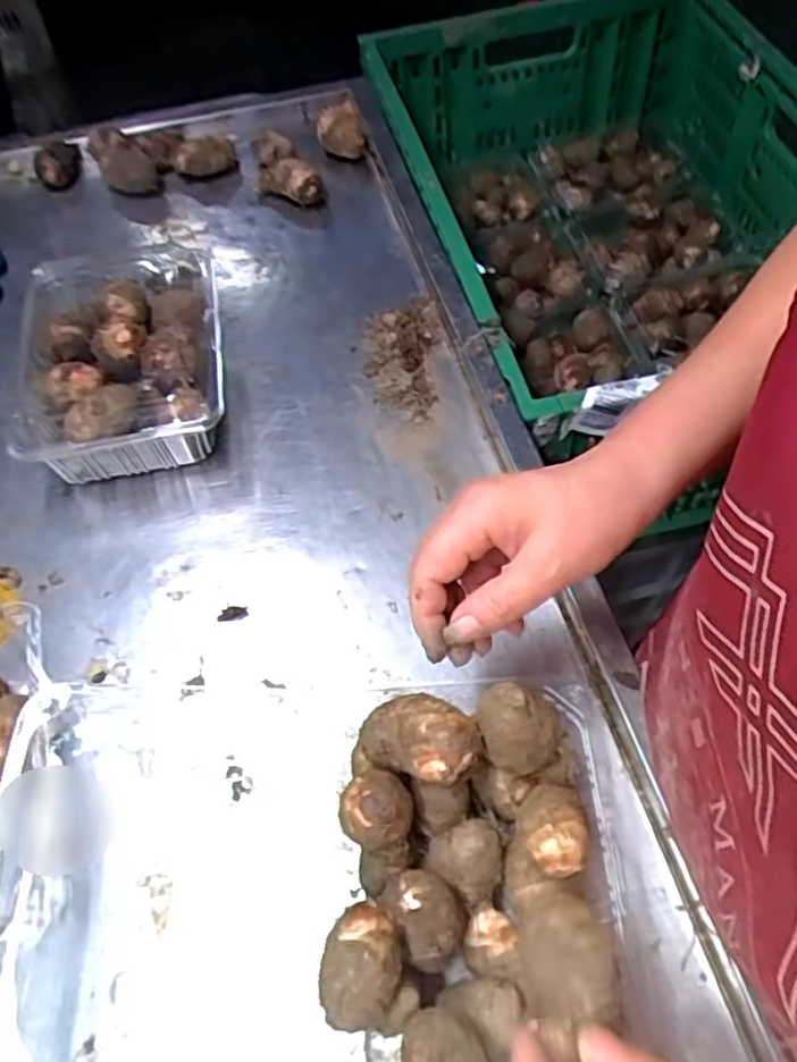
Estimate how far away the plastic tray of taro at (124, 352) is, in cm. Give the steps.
Edges: (118, 255), (117, 478)
Physical size: about 15.5 cm
Size in the image = sqrt((118 - 117)^2 + (478 - 255)^2) = 223 px
Focal length: about 750 px
Depth = focal length * physical size / size in the image = 750 * 15.5 / 223 = 52.1 cm
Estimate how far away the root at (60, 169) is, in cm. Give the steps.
Edges: (57, 140), (57, 192)
Physical size: about 4.7 cm
Size in the image = 192 - 140 = 52 px
Depth = focal length * physical size / size in the image = 750 * 4.7 / 52 = 67.8 cm
